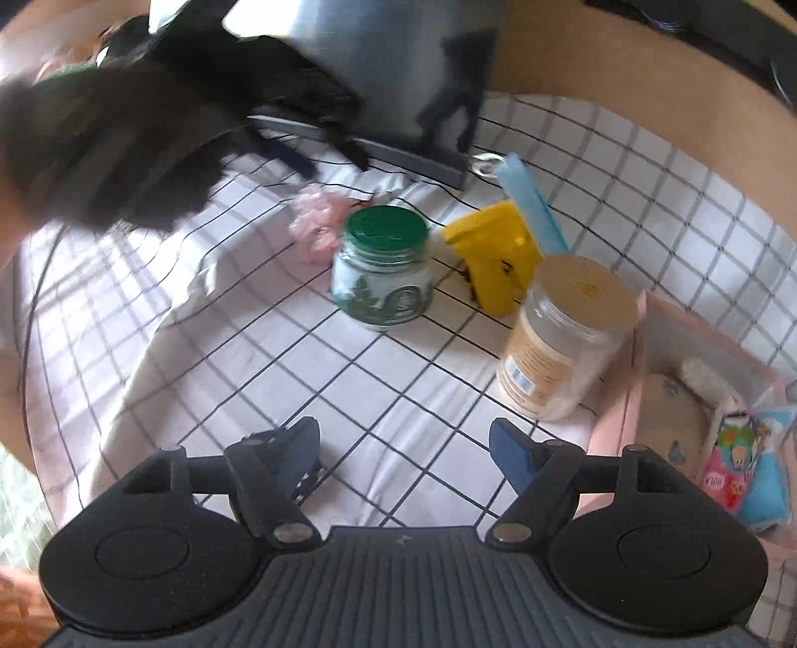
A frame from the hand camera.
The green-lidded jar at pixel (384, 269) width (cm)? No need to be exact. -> About 7 centimetres.
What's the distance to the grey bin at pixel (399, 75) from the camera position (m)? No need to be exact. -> 0.27 metres or so.
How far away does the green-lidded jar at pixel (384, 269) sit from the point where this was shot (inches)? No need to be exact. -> Around 11 inches.
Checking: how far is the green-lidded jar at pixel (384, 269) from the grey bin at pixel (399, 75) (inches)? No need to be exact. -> That's roughly 7 inches.
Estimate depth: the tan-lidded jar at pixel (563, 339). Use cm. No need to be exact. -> Estimated at 21 centimetres.
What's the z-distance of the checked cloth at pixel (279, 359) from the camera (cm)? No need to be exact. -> Somewhere near 29 centimetres.
